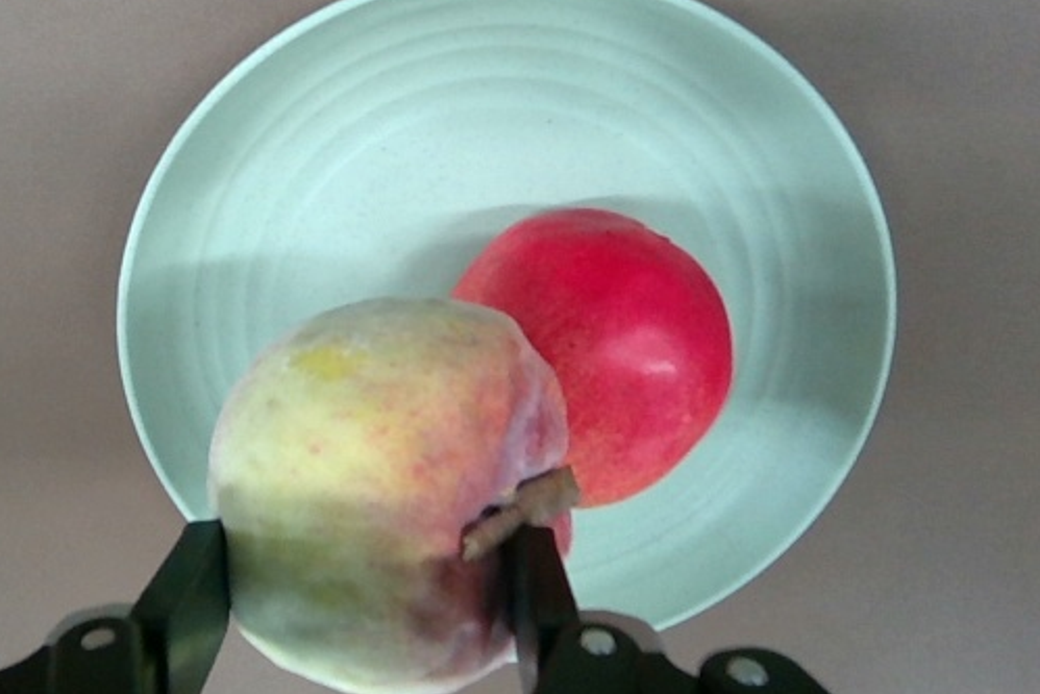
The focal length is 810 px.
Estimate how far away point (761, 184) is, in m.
0.230
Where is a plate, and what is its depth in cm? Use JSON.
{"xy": [444, 111], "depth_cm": 23.2}
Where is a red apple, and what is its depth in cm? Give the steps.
Pixel: (622, 344)
Edges: (538, 213), (684, 455)
Apparent span = √((684 - 538)² + (455 - 213)²) = 283 px
True span ≈ 7.1 cm
Depth = focal length · true span / apparent span = 810 · 7.1 / 283 = 20.3 cm
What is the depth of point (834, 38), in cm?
22.6
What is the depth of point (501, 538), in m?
0.143
